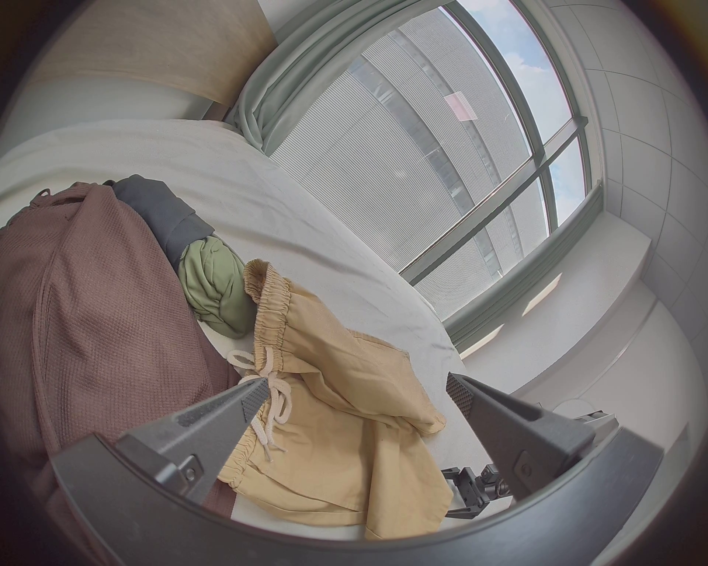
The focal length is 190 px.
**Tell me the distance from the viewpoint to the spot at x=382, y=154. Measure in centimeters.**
102.9 cm

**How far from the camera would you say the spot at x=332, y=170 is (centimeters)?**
104.6 cm

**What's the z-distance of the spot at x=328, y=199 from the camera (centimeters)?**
114.6 cm

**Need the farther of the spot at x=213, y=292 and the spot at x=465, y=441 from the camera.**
the spot at x=465, y=441

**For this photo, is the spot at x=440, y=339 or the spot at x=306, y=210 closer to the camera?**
the spot at x=306, y=210

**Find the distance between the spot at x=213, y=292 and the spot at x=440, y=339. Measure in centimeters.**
114.1 cm

